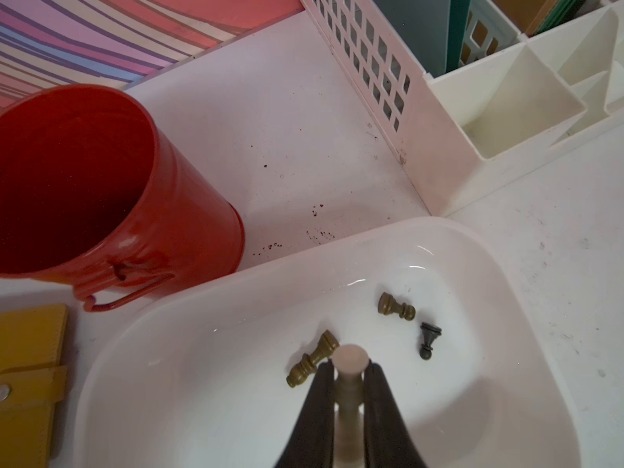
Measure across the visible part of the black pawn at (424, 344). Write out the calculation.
Real span ≈ 2.4 cm
Opposite edges: (420, 356), (432, 325)
Span in the image = √((432 − 420)² + (356 − 325)²) = 33 px
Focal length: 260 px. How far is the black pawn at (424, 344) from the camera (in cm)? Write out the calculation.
Depth = focal length × real span ÷ span in the image = 260 × 2.4 ÷ 33 = 18.9 cm
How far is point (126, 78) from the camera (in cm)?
29.9
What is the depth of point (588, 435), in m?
0.186
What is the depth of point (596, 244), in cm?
23.1
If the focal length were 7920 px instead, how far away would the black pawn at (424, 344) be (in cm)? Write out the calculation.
Depth = focal length × real span ÷ span in the image = 7920 × 2.4 ÷ 33 = 576.0 cm
